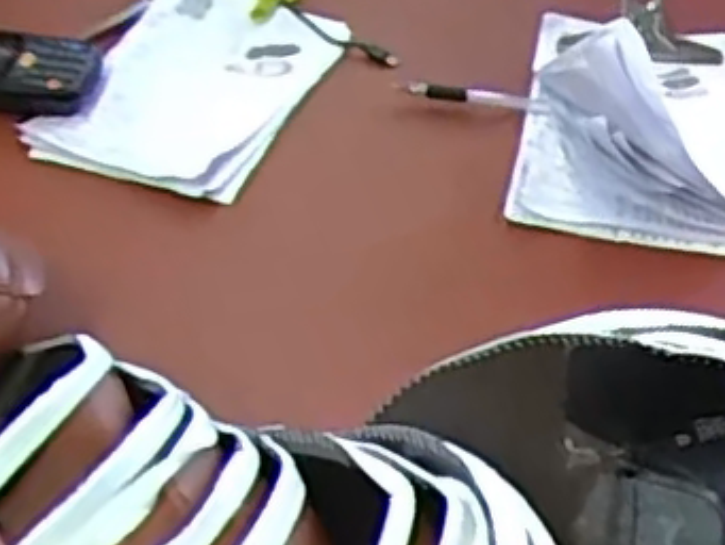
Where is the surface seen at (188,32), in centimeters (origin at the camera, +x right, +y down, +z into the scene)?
(-13.3, -18.4, 97.2)

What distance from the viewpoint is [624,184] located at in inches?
29.95

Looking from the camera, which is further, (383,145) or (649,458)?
(383,145)

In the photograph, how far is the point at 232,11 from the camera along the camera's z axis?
0.984m

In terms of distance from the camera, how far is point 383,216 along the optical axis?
0.833 m

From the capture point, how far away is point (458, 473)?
0.527 metres

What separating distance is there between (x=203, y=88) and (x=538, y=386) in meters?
0.431

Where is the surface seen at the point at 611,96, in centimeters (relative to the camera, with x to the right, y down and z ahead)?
(15.3, -10.8, 75.6)

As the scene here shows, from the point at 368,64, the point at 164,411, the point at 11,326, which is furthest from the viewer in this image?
the point at 368,64

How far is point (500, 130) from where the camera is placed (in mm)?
864

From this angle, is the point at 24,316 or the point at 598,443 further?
the point at 24,316

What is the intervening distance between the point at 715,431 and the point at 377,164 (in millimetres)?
353

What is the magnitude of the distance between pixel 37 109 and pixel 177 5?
160mm

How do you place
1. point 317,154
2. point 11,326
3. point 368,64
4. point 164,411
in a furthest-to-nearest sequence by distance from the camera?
1. point 368,64
2. point 317,154
3. point 11,326
4. point 164,411

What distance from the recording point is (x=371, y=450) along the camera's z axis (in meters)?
0.542

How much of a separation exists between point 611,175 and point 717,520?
0.282 m

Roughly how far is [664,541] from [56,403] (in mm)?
278

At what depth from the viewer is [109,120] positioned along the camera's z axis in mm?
901

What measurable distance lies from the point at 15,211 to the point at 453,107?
1.024 ft

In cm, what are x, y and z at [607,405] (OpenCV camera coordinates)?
(11.4, 6.2, 57.3)

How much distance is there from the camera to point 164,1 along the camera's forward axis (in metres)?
0.999

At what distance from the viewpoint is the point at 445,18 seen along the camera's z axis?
121.7 cm

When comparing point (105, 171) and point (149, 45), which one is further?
point (149, 45)
